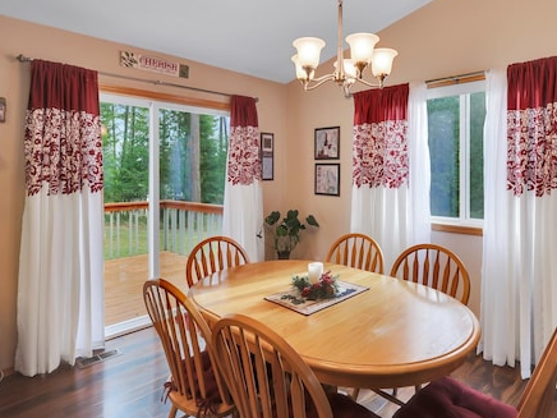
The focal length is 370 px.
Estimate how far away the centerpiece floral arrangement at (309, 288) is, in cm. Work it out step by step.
Edges: (282, 297), (338, 291)
True span: about 28.0 cm
Span in pixels = sqrt((338 - 282)^2 + (297 - 291)^2) = 56 px
Depth = focal length * true span / span in pixels = 370 * 28.0 / 56 = 185.0 cm
